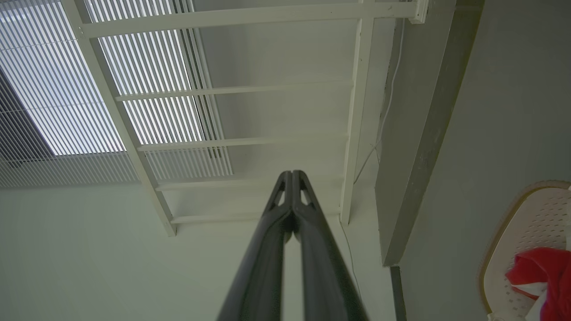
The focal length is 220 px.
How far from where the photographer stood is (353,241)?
1.010m

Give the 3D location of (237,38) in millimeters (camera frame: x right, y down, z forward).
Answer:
(-181, -463, 835)

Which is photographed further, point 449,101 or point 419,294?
point 419,294

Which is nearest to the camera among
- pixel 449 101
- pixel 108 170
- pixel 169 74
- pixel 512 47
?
pixel 512 47

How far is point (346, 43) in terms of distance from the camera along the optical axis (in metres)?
0.856

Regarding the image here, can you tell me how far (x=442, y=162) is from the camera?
2.183 feet

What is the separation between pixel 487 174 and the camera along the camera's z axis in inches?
20.00

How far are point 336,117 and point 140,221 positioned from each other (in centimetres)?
111.9

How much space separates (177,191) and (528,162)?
4.160 ft

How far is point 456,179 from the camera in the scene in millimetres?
611

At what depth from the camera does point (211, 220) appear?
107.4cm

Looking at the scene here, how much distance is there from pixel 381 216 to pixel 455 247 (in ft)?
1.223

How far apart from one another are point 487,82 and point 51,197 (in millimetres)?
1970

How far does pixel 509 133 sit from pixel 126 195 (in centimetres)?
154.4

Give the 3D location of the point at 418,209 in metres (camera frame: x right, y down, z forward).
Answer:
(0.491, 0.187, 0.803)

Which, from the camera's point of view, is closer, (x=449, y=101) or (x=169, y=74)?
(x=449, y=101)

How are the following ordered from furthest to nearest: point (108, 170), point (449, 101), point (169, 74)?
point (108, 170) → point (169, 74) → point (449, 101)

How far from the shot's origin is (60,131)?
1077 mm

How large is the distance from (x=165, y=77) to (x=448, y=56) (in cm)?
91.0

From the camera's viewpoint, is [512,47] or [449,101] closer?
[512,47]

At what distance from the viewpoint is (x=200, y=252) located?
1055 mm

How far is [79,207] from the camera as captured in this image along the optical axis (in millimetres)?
1160

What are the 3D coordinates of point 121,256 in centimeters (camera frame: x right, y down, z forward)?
(-81.6, 48.4, 106.4)
